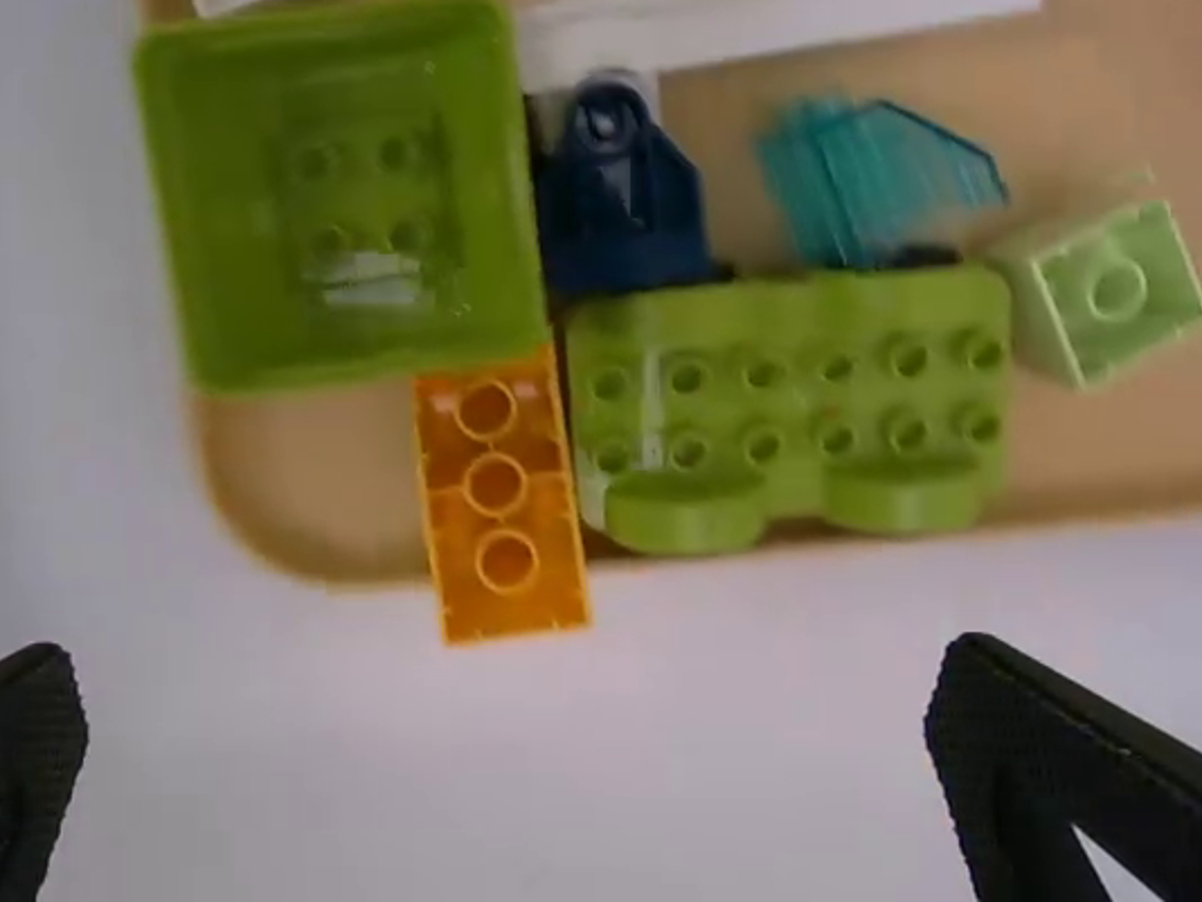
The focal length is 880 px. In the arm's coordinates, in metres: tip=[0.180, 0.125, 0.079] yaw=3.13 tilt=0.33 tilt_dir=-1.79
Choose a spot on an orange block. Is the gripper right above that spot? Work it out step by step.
Orange block: at (494, 468)
Spot straight below the gripper: (479, 480)
Gap right in the picture ~ 0.004 m
Gap up in the picture ~ 0.002 m
Picture right, in the arm's axes = (cos(yaw), sin(yaw)) = (cos(3.13), sin(3.13)) = (-1.000, 0.012)
Picture up, in the arm's axes = (-sin(yaw), cos(yaw)) = (-0.012, -1.000)
Move = gap right * picture right + gap up * picture up = 0.004 * (-1.000, 0.012) + 0.002 * (-0.012, -1.000) = (-0.004, -0.002) m
Target = tip + move = (0.180, 0.125) + (-0.004, -0.002) = (0.176, 0.123) m
Length of the move = sqrt((-0.004)**2 + (-0.002)**2) = 0.004 m
Lined up (within 0.02 m)? 0.004 < 0.02, so yes
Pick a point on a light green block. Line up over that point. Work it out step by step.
Light green block: at (1104, 284)
Spot straight below the gripper: (479, 480)
Gap right in the picture ~ 0.135 m
Gap up in the picture ~ 0.040 m
Picture right, in the arm's axes = (cos(yaw), sin(yaw)) = (cos(3.13), sin(3.13)) = (-1.000, 0.012)
Picture up, in the arm's axes = (-sin(yaw), cos(yaw)) = (-0.012, -1.000)
Move = gap right * picture right + gap up * picture up = 0.135 * (-1.000, 0.012) + 0.040 * (-0.012, -1.000) = (-0.135, -0.038) m
Target = tip + move = (0.180, 0.125) + (-0.135, -0.038) = (0.045, 0.087) m
Length of the move = sqrt((-0.135)**2 + (-0.038)**2) = 0.140 m
Lined up before moving (within 0.02 m)? 0.140 >= 0.02, so no
